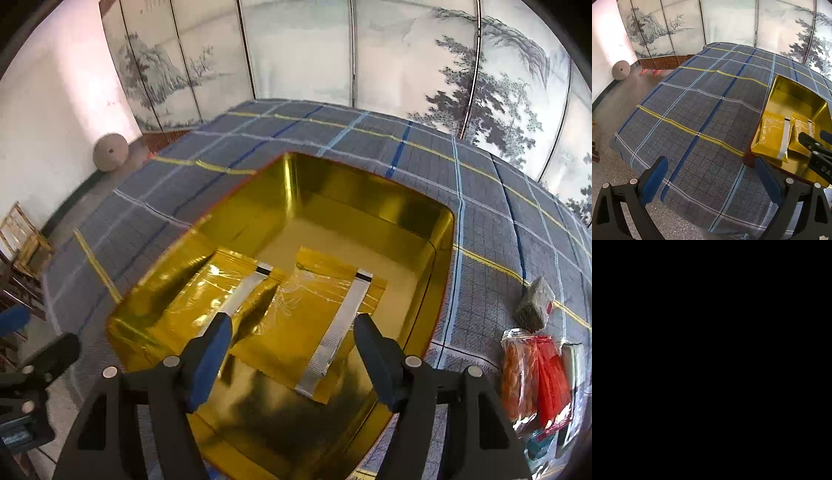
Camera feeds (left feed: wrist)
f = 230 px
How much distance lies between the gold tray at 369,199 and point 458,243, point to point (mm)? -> 108 millimeters.
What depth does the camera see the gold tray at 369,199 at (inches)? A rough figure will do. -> 8 inches.
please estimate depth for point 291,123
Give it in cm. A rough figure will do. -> 39 centimeters.
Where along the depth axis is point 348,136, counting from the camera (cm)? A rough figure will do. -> 34 centimeters.
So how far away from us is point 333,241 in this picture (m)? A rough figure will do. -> 0.21 meters.
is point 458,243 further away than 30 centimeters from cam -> No.
